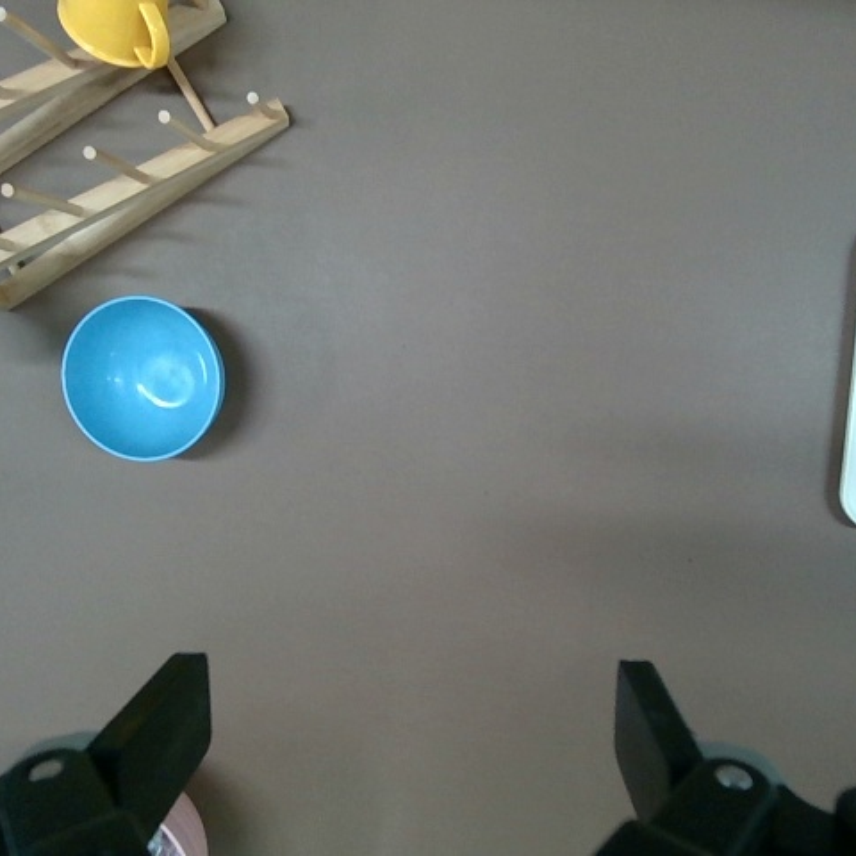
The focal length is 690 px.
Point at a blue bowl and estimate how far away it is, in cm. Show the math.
Position in the image: (141, 370)
Endpoints: (143, 296), (143, 460)
Size in the image = 460 - 296 = 164 px
True size ~ 13.6 cm
Distance from the camera = focal length * true size / size in the image = 690 * 13.6 / 164 = 57.2 cm
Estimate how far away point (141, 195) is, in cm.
55.9
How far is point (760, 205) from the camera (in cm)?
58.0
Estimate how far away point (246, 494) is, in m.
0.624
